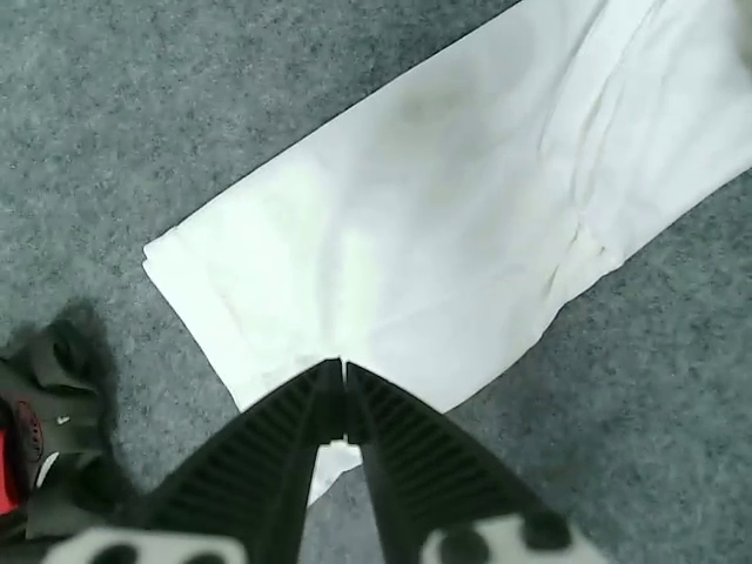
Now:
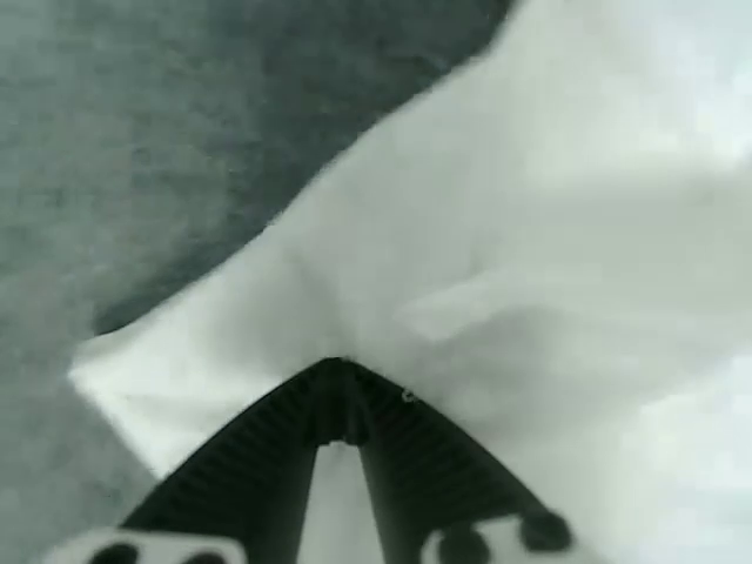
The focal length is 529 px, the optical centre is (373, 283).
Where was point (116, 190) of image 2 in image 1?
[345, 46]
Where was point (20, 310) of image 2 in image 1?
[285, 105]
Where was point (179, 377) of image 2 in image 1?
[358, 152]
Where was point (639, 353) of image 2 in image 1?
[617, 147]
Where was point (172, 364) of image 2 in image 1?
[355, 144]
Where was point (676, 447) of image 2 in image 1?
[644, 208]
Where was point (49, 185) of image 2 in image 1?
[313, 42]
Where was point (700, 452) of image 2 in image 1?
[659, 213]
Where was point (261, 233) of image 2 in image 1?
[413, 68]
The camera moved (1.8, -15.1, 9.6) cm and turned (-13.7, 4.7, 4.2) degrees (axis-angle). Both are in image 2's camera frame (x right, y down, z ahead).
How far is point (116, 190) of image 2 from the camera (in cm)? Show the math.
In image 1: (345, 46)
Lens distortion: small
With the camera's turn undone = (345, 46) rotated by (13.7, -4.7, -4.2) degrees = (268, -126)
Shift in y = -126 - 190 = -316 px
Pixels from centre = -126 - 283 = -409 px
Depth = (focal length * move down - pixels from centre * move ahead) / shift = (529 * (-15.1) - (-409) * 9.6) / (-316) = (-7987.9 - (-3926.4)) / (-316) = -4061.5 / (-316) = 12.9 cm
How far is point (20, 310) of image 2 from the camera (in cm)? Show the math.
In image 1: (285, 105)
Lens distortion: small
With the camera's turn undone = (285, 105) rotated by (13.7, -4.7, -4.2) degrees = (206, -47)
Shift in y = -47 - 310 = -357 px
Pixels from centre = -47 - 283 = -330 px
Depth = (focal length * move down - pixels from centre * move ahead) / shift = (529 * (-15.1) - (-330) * 9.6) / (-357) = (-7987.9 - (-3168)) / (-357) = -4819.9 / (-357) = 13.5 cm
